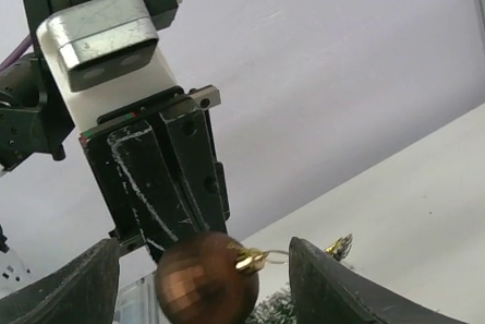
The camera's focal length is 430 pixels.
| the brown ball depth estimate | 18.3 centimetres. |
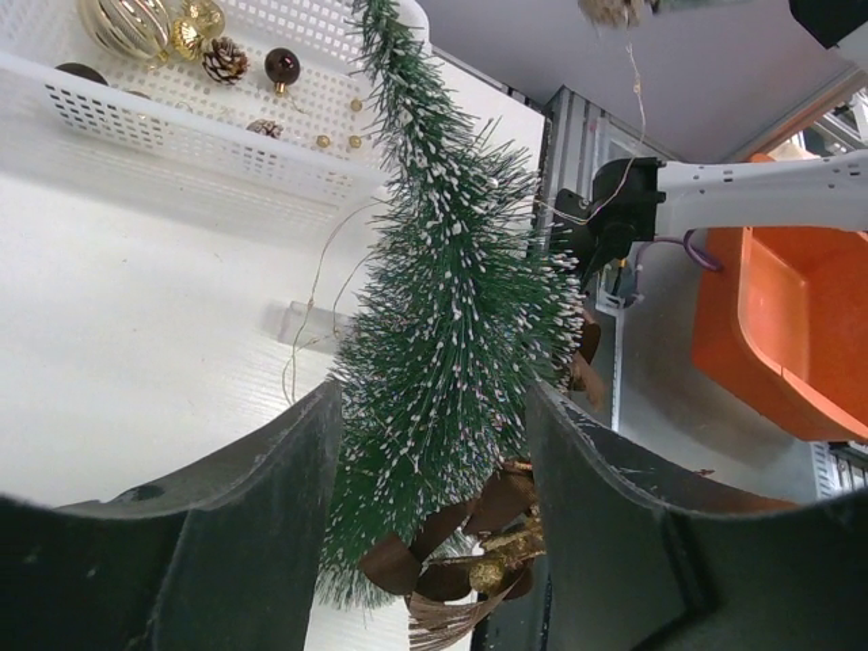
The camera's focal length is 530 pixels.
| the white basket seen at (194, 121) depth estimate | 41.0 centimetres. |
